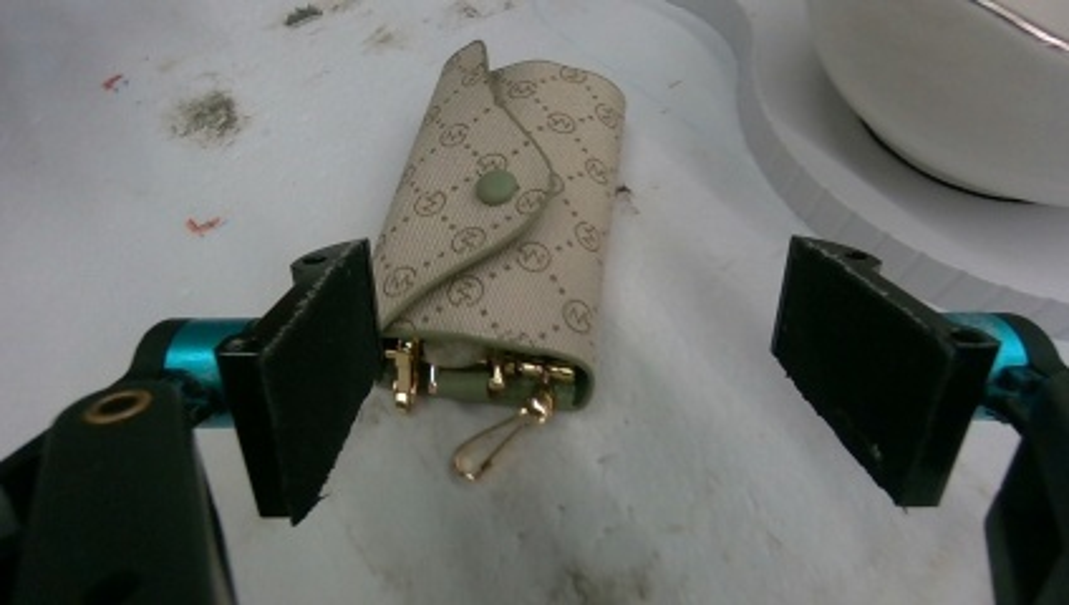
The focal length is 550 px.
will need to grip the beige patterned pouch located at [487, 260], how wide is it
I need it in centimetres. roughly 5.6cm
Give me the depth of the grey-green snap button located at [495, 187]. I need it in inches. Close to 5.3in.
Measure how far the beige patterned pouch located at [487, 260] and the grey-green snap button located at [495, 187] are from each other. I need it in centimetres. Around 1.9cm, point to point.
